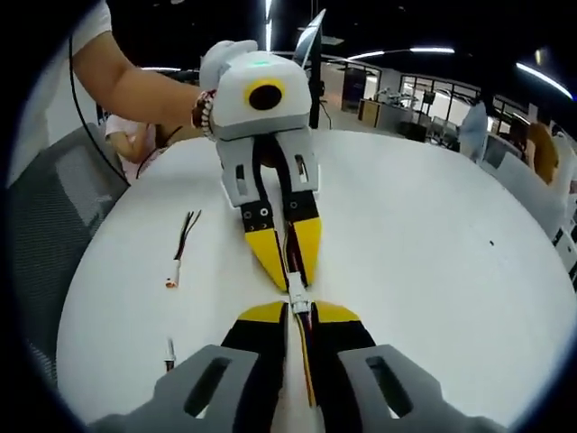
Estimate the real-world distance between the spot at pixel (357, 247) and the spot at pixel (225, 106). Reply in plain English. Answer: Straight line: 0.161 m.
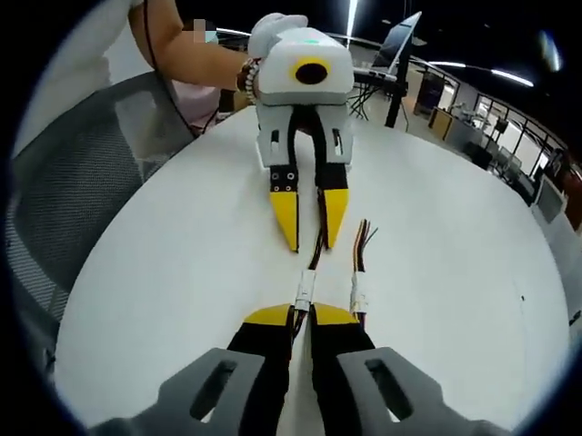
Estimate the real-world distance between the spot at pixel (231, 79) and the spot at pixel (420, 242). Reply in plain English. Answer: Straight line: 0.309 m.
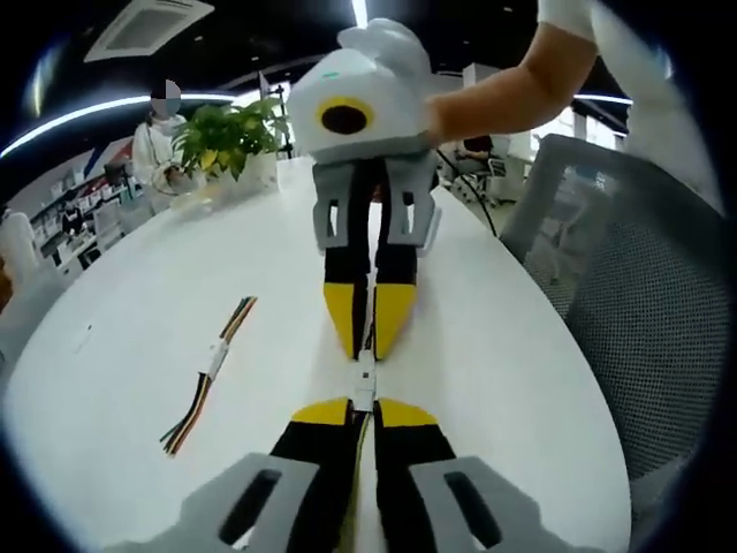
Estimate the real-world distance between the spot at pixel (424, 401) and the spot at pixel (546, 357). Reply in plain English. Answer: Straight line: 0.100 m.
